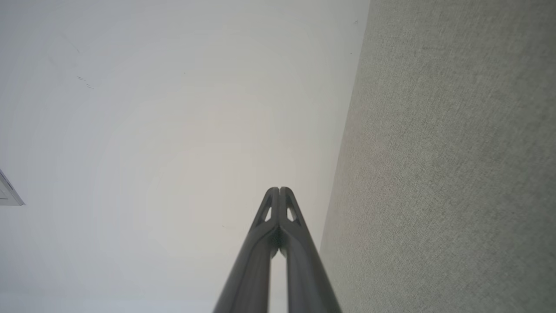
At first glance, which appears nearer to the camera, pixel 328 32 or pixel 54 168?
pixel 328 32

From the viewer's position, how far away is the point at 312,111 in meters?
0.596

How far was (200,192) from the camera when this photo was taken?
71.4 centimetres

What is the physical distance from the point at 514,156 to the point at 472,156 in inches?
0.96

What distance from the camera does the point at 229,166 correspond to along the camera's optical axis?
2.194ft

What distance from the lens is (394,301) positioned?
213 mm

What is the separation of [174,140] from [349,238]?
528 mm

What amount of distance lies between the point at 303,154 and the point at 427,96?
1.627 ft

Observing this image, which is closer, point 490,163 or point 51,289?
point 490,163

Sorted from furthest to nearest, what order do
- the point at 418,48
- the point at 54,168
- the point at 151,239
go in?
the point at 151,239 > the point at 54,168 > the point at 418,48

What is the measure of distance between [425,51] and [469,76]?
0.054 m

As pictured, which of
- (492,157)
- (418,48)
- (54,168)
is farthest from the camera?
(54,168)

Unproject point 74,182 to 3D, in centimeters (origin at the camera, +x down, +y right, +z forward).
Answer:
(8.6, -66.9, 68.9)

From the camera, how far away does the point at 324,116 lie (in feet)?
1.984

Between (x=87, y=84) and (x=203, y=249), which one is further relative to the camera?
(x=203, y=249)

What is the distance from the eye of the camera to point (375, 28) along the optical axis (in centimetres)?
27.7

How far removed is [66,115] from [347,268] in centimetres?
79.3

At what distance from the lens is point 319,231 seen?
0.799m

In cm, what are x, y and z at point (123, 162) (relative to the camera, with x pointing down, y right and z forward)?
(1.8, -47.5, 65.6)

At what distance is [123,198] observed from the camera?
72.6 cm

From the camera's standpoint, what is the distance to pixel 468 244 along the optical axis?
0.447ft

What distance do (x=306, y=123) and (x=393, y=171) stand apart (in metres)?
0.412

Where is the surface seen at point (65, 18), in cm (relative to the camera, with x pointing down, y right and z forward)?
(-32.0, -49.0, 46.6)
